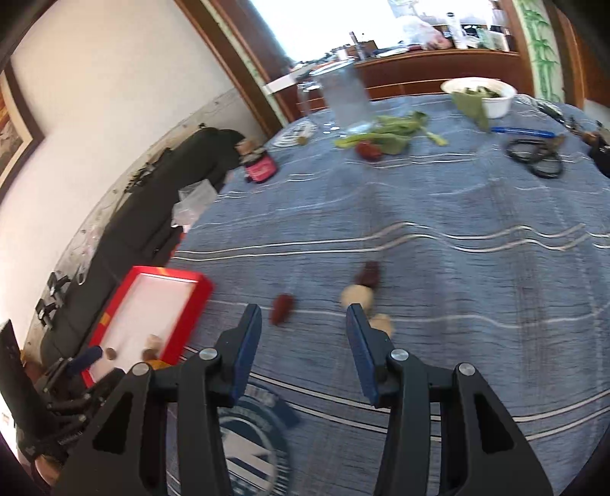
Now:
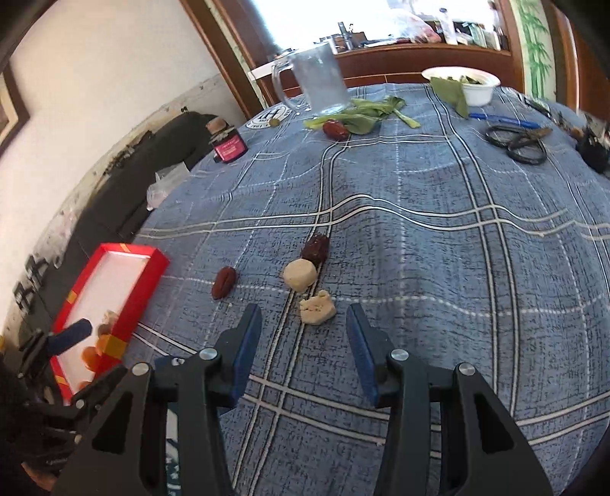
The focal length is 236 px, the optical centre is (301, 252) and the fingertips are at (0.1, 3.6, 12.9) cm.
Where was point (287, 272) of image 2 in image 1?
[345, 297]
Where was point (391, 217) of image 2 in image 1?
[435, 244]
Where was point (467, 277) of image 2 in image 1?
[501, 295]
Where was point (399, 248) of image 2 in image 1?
[444, 273]
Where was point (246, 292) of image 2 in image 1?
[304, 316]
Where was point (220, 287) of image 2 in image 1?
[277, 312]
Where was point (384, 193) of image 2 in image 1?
[425, 219]
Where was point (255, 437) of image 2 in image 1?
[322, 447]
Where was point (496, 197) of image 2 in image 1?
[522, 217]
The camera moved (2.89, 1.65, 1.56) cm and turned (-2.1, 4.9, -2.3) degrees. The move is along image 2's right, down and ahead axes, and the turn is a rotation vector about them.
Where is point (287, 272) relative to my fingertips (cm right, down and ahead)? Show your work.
In image 1: (345, 297)
Lens distortion: small
Corrected for the turn = (345, 297) rotated by (2.1, -4.9, 2.3) degrees = (323, 289)
Shift in x = 323 - 287 = 36 px
Pixels from centre = 323 - 301 = 22 px
Depth = (focal length · move right - pixels from centre · move ahead) / shift = (236 · 2.89 - 22 · 1.56) / 36 = (682.04 - 34.32) / 36 = 647.72 / 36 = 18.0 cm
Right of the camera = (x - centre x) · depth / focal length = (287 - 301) · 18.0 / 236 = -1.1 cm
Down from the camera = (y - centre y) · depth / focal length = (272 - 252) · 18.0 / 236 = 1.5 cm
Offset = (right, down, depth) - fingertips = (-1.1, 1.5, 18.0) - (0.1, 3.6, 12.9) = (-1.2, -2.1, 5.1) cm
Would closing now pinch that exact spot? no
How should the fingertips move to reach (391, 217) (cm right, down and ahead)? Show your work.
In image 1: (435, 244)
Lens distortion: too large to triangulate
Estimated depth ≈ 16.3 cm
Right of the camera ≈ 6.6 cm
Down from the camera ≈ -2.6 cm
Offset = (right, down, depth) - fingertips = (6.6, -2.6, 16.3) - (0.1, 3.6, 12.9) = (6.5, -6.2, 3.4) cm
Would closing now pinch that exact spot? no
